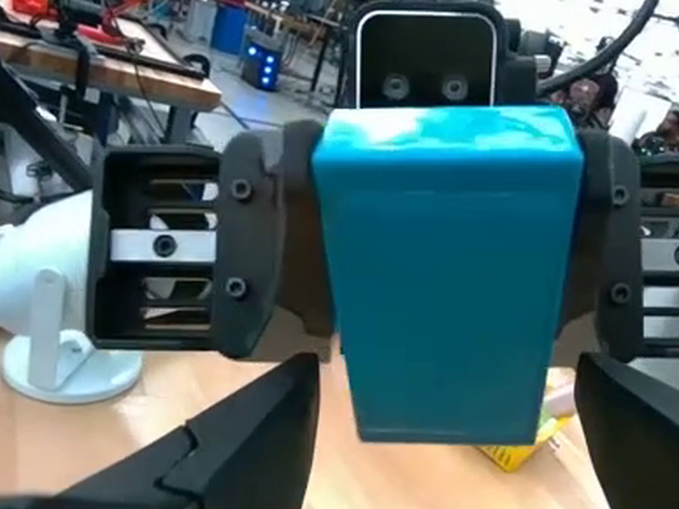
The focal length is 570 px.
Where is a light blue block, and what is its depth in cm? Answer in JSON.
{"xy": [446, 181], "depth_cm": 8.5}
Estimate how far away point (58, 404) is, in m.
0.436
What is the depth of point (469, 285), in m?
0.096
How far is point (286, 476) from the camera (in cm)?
8.5
